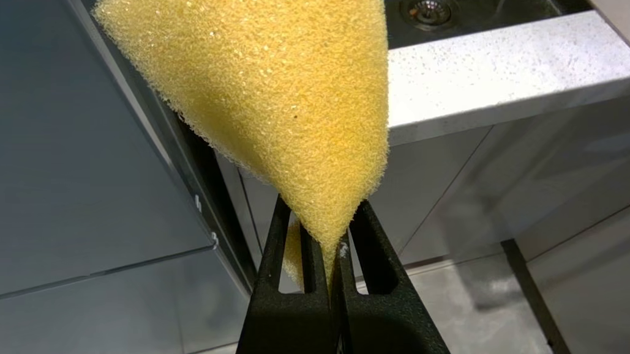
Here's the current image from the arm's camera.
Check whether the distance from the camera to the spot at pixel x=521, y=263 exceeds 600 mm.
Yep.
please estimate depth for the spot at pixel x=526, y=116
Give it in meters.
0.460 m.
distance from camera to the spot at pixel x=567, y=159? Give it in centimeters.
64.0 cm.
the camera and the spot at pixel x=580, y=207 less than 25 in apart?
Nope.
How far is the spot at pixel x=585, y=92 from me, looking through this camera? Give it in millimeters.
447 mm.
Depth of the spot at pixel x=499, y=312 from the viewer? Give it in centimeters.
113.6 cm.
